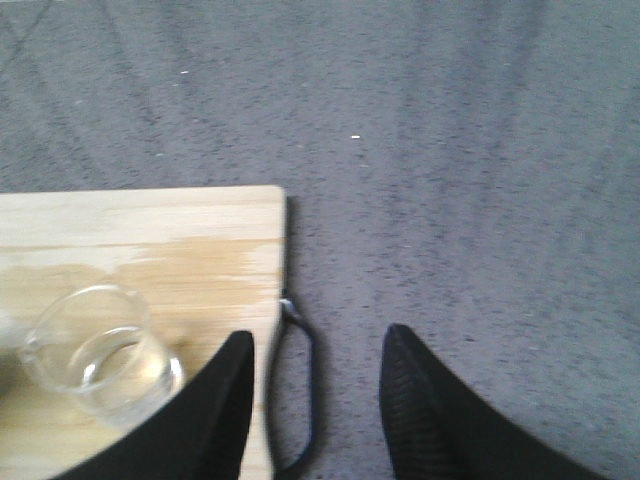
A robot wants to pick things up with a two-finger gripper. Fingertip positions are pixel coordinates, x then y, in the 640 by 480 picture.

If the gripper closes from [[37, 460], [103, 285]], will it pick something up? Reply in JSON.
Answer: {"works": true}

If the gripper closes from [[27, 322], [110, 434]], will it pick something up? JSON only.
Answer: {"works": true}

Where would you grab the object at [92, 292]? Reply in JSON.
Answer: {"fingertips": [[75, 453], [156, 294]]}

